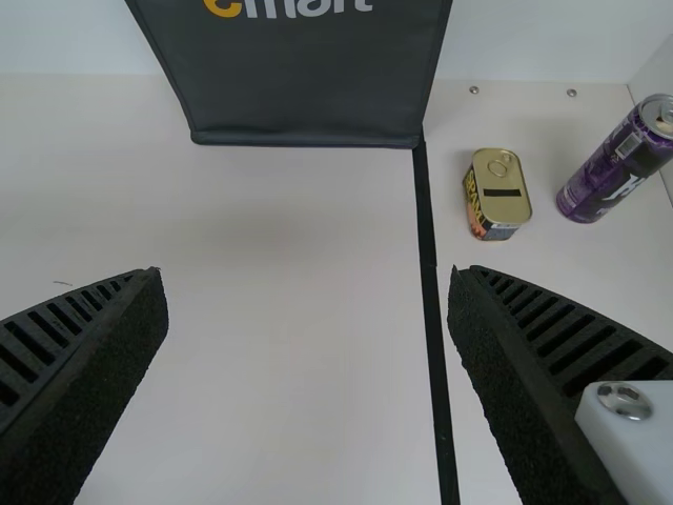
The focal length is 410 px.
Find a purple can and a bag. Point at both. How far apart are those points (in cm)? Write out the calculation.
Purple can: pixel (636, 149), depth ≈ 37.9 cm
Bag: pixel (265, 73), depth ≈ 44.8 cm
Difference across the image ≈ 37.0 cm
Depth difference = 44.8 − 37.9 = 6.9 cm
Distance = √(difference across the image² + depth difference²) = √(37.0² + 6.9²) = 37.6 cm
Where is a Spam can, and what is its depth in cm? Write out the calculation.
Pixel: (496, 194)
Edge pixels: (484, 148), (506, 239)
Span in pixels = √((506 − 484)² + (239 − 148)²) = 94 px
True span ≈ 11.1 cm
Distance = focal length × true span ÷ span in pixels = 410 × 11.1 ÷ 94 = 48.4 cm
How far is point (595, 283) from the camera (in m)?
0.469
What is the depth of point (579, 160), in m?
0.543
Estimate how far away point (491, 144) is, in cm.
55.2
